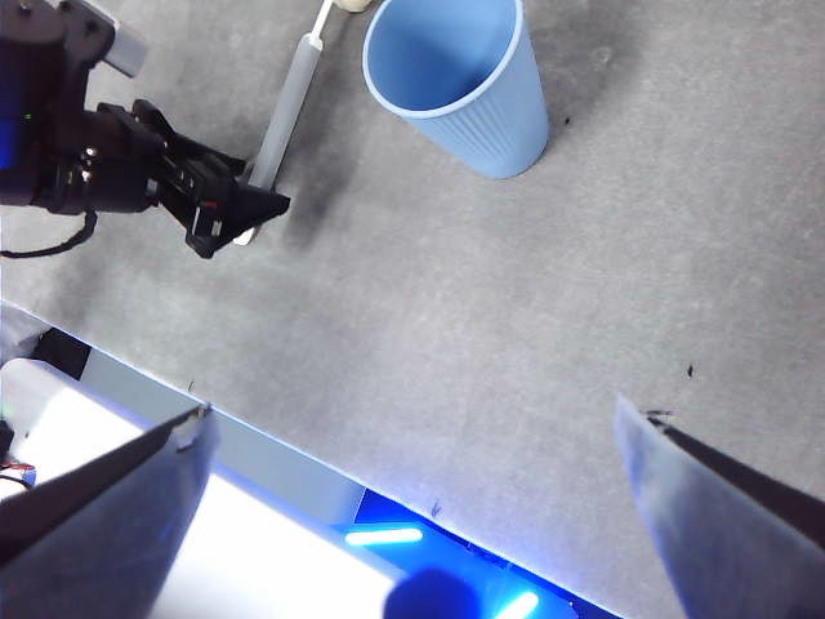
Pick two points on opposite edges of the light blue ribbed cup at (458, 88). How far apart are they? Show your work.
Actual span ≈ 9.2 cm
Endpoints: (369, 88), (542, 88)
Apparent span = 542 - 369 = 173 px
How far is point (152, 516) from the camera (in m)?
0.087
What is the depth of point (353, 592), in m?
0.354
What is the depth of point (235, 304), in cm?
44.4
